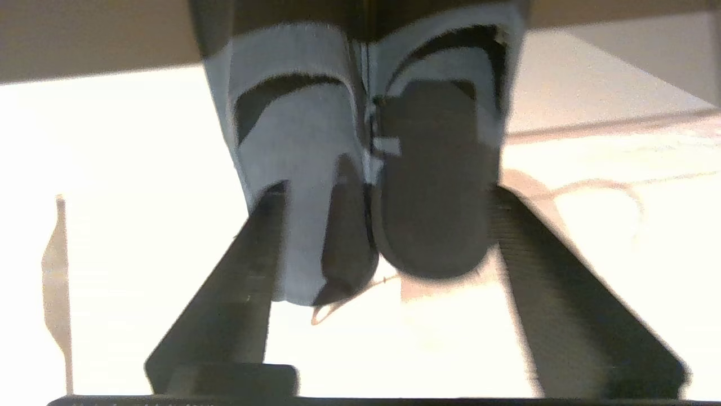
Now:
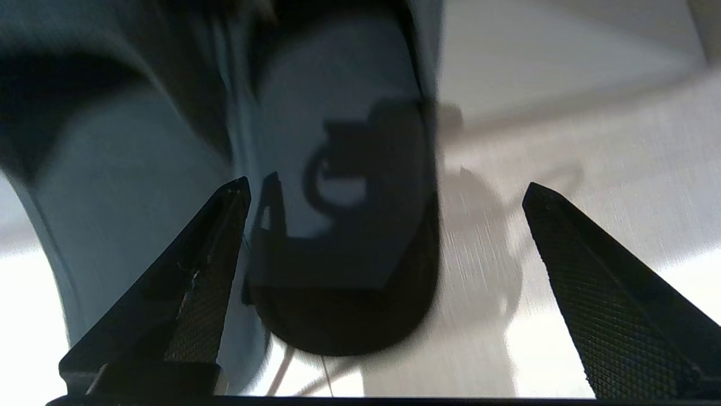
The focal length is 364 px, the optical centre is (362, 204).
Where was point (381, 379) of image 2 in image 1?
[432, 304]
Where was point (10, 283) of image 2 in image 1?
[188, 201]
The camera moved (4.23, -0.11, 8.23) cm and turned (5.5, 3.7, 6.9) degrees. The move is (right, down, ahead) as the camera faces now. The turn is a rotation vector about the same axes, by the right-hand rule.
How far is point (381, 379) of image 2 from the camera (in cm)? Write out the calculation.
Same point in image 1: (432, 304)
Lens distortion: small
With the camera's turn undone = (432, 304) rotated by (-5.5, -3.7, -6.9) degrees = (423, 333)
Parallax in y = 333 - 379 = -46 px
Pixels from centre = 333 - 204 = 129 px
Depth = (focal length * move down - pixels from centre * move ahead) / parallax = (364 * (-0.11) - 129 * 8.23) / (-46) = (-40.04 - 1061.67) / (-46) = -1101.71 / (-46) = 24.0 cm
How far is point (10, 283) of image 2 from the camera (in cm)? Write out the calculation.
Same point in image 1: (188, 201)
Lens distortion: small
With the camera's turn undone = (188, 201) rotated by (-5.5, -3.7, -6.9) degrees = (160, 260)
Parallax in x = 160 - 10 = 150 px
Pixels from centre = 160 - 362 = -202 px
Depth = (focal length * move right - pixels from centre * move ahead) / parallax = (364 * 4.23 - (-202) * 8.23) / 150 = (1539.72 - (-1662.46)) / 150 = 3202.18 / 150 = 21.3 cm
